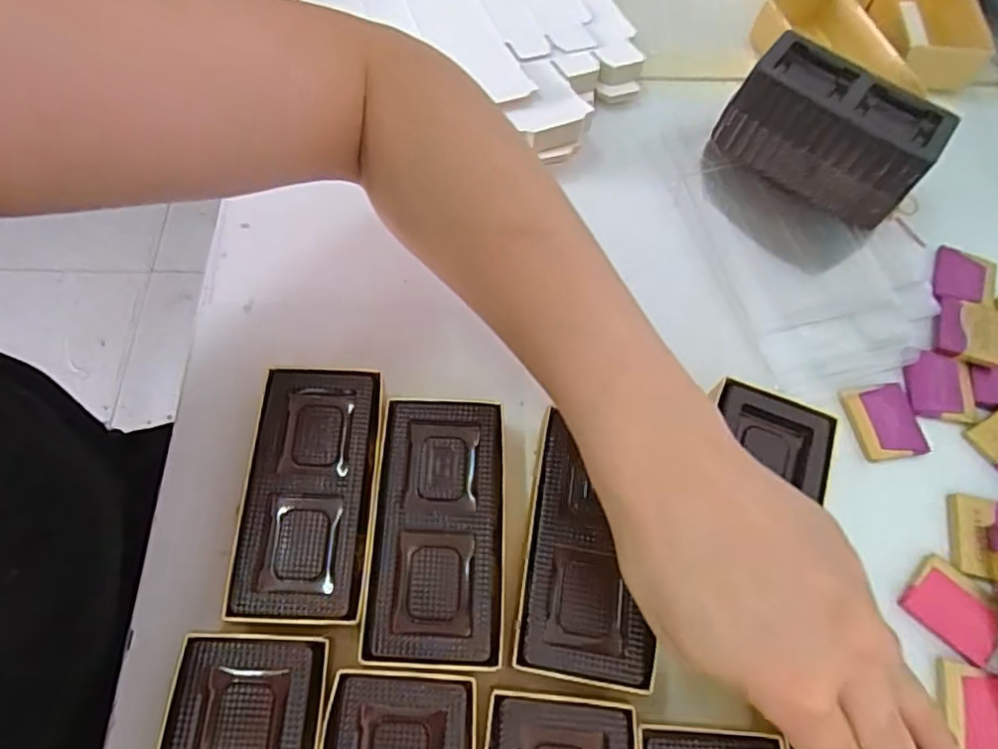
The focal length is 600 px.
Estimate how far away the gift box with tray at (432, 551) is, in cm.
27.2
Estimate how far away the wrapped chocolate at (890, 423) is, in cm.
31.2
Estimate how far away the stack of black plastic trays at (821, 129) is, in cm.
35.5
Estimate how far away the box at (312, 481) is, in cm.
27.9
